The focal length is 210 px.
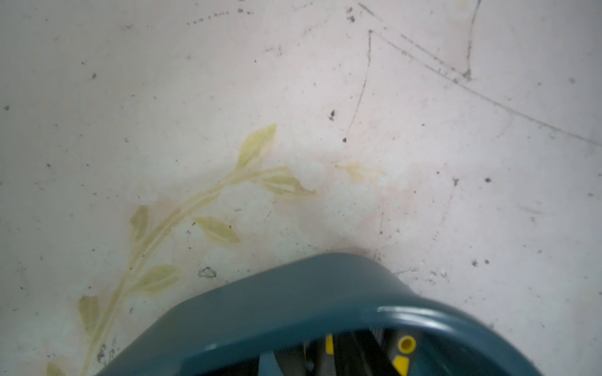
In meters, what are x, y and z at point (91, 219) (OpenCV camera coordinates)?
(-0.113, 0.019, 0.117)

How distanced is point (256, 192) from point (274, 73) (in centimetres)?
6.0

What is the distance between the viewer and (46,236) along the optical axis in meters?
0.12

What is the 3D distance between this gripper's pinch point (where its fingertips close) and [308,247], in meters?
0.03

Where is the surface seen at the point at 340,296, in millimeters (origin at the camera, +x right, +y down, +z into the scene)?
(11, 28, 55)

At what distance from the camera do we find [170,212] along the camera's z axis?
0.379 feet

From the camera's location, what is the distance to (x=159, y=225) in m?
0.12

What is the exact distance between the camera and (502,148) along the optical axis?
0.364 feet

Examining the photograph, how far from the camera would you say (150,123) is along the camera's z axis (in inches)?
4.46

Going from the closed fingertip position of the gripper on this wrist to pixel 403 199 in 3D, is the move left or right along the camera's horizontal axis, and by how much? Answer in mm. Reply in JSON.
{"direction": "right", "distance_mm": 57}

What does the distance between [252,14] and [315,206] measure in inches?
3.92

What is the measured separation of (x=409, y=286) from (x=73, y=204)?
189 mm

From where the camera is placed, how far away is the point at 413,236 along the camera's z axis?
0.374 feet

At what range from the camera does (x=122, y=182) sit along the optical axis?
115 millimetres

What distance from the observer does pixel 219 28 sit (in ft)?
0.36

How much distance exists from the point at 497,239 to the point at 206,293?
15.9cm

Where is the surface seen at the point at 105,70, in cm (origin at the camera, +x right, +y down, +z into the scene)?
(-10.2, -5.6, 11.2)

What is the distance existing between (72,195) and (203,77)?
0.10 meters

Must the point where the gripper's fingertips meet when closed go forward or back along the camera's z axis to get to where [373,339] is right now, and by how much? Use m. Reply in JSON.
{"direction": "back", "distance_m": 0.029}

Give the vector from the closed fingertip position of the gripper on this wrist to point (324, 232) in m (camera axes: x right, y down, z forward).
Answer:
(0.015, -0.025, 0.019)

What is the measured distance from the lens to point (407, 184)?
0.11m

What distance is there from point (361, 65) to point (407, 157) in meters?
0.05
